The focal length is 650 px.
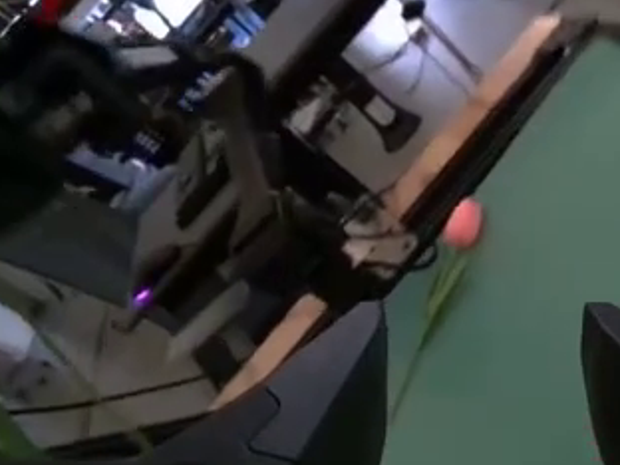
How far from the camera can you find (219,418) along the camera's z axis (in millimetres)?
70

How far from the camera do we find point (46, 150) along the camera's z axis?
1.404ft

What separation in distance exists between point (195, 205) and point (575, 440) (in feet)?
3.127

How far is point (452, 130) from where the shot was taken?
76.9 cm

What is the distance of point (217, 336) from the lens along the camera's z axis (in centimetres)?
151.9

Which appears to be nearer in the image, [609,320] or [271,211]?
[609,320]

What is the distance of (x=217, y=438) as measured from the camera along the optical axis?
6.5 centimetres

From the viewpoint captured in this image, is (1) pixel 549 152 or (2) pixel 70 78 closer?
(2) pixel 70 78

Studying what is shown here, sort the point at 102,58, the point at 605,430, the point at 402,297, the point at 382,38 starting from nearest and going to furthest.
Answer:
1. the point at 605,430
2. the point at 102,58
3. the point at 402,297
4. the point at 382,38

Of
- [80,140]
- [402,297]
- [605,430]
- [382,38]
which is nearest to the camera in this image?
[605,430]

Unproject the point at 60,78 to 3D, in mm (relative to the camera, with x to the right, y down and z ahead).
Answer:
(-149, -94, 424)

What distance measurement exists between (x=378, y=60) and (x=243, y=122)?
9.773ft

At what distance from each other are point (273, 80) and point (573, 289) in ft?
2.421

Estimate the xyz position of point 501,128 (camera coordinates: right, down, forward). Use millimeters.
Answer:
(203, -111, 659)

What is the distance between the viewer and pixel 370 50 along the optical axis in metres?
3.544

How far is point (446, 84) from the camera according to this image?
3.093 meters

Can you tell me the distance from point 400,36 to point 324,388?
12.341ft

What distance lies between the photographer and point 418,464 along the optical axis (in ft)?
1.572

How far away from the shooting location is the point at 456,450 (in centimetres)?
45.7

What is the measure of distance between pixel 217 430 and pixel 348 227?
2.237 ft

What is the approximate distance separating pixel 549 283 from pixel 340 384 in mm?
441

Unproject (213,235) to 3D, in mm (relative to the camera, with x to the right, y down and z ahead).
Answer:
(-157, 5, 1141)

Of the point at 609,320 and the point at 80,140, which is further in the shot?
the point at 80,140
